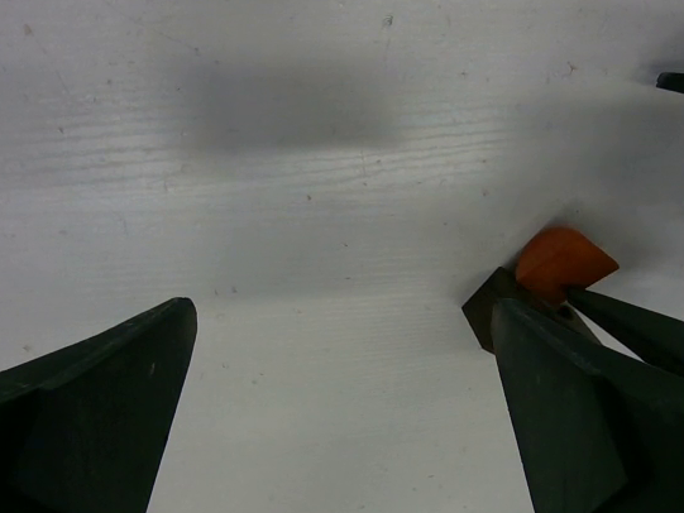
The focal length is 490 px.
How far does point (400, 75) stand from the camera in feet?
0.586

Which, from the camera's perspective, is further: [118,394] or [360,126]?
[360,126]

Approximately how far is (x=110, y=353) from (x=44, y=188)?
0.353ft

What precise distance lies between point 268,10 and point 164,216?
0.087m

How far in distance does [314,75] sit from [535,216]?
0.389 ft

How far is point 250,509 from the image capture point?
1.020ft

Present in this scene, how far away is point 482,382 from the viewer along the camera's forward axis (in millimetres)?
279

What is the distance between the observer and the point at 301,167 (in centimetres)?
19.3

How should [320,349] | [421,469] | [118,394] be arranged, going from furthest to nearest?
[421,469] > [320,349] > [118,394]

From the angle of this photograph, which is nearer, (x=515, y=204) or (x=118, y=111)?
(x=118, y=111)

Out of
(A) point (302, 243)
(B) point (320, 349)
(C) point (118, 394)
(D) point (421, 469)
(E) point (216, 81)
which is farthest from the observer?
(D) point (421, 469)

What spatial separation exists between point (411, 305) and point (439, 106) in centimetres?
9.7

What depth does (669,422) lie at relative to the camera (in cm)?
5.9

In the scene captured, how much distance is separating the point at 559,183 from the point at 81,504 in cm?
20.5

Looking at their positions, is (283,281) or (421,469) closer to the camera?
(283,281)

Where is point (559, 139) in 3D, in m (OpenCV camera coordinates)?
(0.092, -0.049, 0.202)

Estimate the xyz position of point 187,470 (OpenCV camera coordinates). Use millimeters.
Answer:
(-87, 121, 282)

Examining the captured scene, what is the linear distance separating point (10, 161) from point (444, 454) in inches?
10.89

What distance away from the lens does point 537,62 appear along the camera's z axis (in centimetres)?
18.3

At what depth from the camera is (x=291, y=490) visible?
30.7 centimetres

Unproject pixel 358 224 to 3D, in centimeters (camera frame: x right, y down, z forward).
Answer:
(0.7, -1.4, 21.0)

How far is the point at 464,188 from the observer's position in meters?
0.208

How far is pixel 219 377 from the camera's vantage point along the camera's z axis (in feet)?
0.809
